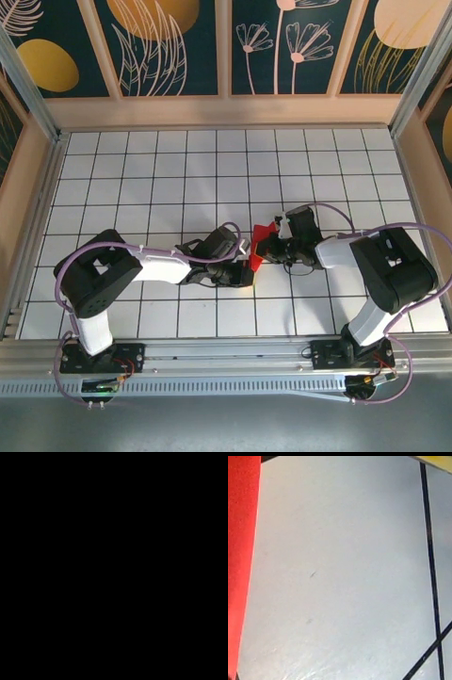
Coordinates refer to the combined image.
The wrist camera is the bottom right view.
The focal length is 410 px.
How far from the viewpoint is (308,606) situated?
11.1 cm

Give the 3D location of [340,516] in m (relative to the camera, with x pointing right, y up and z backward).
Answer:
(0.000, 0.015, -0.117)

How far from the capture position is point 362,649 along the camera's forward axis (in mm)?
136

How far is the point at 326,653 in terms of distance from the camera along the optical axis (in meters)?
0.120

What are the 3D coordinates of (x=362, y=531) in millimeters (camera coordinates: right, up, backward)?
(6, 11, -127)

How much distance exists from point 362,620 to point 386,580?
17mm

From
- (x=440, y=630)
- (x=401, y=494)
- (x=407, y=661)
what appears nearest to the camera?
(x=401, y=494)

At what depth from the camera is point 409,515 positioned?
14.9 cm

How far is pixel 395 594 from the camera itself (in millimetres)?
148

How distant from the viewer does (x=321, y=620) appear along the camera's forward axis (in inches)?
4.58

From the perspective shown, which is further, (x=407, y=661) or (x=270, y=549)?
(x=407, y=661)

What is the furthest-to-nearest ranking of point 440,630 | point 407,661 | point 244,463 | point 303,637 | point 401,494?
point 440,630 → point 407,661 → point 401,494 → point 303,637 → point 244,463

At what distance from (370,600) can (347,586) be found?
0.014 meters

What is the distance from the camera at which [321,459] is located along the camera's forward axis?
0.108 m

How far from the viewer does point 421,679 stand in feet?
0.576

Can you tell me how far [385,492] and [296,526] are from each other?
42 millimetres

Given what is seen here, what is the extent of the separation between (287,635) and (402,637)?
63 millimetres

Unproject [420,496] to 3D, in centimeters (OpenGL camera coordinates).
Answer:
(2.8, 2.5, -15.4)

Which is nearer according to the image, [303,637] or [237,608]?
[237,608]

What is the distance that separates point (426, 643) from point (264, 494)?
0.108 m

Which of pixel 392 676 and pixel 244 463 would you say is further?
pixel 392 676

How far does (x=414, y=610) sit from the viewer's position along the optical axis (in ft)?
0.530
